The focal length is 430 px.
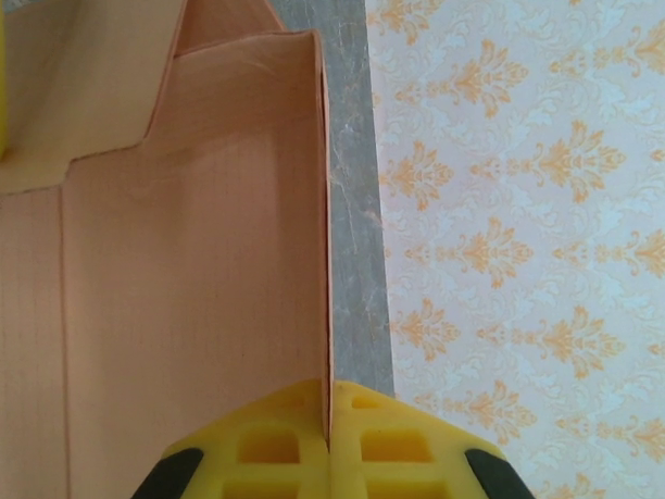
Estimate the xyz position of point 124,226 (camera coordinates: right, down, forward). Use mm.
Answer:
(-69, -8, 140)

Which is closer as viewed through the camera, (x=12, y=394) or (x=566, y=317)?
(x=12, y=394)

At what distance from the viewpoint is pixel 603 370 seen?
0.334 meters

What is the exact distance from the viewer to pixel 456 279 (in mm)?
377

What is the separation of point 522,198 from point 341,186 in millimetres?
147

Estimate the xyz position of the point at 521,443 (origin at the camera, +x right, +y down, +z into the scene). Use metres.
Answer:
(0.166, 0.170, 0.374)

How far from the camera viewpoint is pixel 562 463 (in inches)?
14.20

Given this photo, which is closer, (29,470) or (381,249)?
(29,470)

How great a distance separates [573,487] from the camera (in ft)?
1.179

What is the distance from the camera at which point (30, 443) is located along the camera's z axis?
13.9 cm

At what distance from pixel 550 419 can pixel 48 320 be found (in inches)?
14.72

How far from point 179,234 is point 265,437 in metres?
0.083

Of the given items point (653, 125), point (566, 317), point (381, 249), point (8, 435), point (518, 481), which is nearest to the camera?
point (518, 481)

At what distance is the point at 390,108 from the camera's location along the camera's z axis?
1.247ft

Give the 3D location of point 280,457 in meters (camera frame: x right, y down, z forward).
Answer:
(-0.009, 0.035, 0.073)

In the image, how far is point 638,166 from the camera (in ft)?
0.989

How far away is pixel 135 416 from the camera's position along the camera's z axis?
0.144 meters

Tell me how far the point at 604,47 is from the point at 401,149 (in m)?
0.166

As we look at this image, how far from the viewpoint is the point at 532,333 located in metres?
0.355

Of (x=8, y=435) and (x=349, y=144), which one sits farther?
(x=349, y=144)

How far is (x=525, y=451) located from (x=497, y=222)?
204mm

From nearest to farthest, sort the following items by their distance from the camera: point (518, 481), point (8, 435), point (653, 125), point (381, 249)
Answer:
point (518, 481) → point (8, 435) → point (653, 125) → point (381, 249)

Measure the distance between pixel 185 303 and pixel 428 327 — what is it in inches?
11.77
